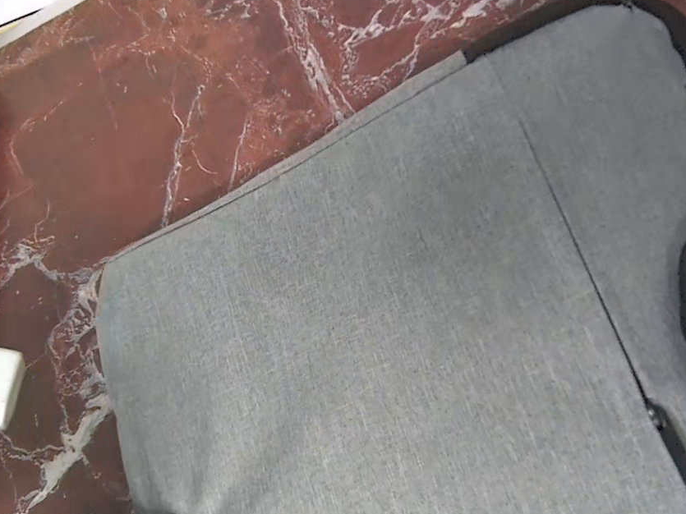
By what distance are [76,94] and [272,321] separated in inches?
9.22

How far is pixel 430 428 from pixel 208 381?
0.399 feet

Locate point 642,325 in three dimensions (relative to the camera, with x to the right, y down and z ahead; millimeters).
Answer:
(126, 28, 238)

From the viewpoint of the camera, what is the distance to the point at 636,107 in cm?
26.5

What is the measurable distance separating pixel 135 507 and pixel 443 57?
0.283 m

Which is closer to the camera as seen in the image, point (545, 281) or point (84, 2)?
point (545, 281)

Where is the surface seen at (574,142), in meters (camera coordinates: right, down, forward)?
(0.107, -0.049, 0.267)

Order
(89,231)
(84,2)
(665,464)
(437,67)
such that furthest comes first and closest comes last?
(84,2) → (89,231) → (437,67) → (665,464)

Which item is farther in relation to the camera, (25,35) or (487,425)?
(25,35)

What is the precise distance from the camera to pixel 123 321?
0.327 m

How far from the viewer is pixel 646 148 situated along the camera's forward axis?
10.16 inches

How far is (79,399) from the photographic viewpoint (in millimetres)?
328

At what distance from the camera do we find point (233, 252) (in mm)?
311

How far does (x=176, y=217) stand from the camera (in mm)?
338

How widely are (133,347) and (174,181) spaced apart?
99 millimetres

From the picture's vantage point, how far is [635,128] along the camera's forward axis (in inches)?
10.32

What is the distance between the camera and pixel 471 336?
255 millimetres

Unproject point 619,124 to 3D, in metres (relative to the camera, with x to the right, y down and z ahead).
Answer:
(0.126, -0.055, 0.264)

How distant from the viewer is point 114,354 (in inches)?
12.78

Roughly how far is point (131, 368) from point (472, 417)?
0.643 feet

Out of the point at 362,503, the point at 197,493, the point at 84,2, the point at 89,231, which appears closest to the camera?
the point at 362,503

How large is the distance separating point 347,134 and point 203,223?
0.097 metres

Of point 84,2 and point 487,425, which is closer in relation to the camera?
point 487,425
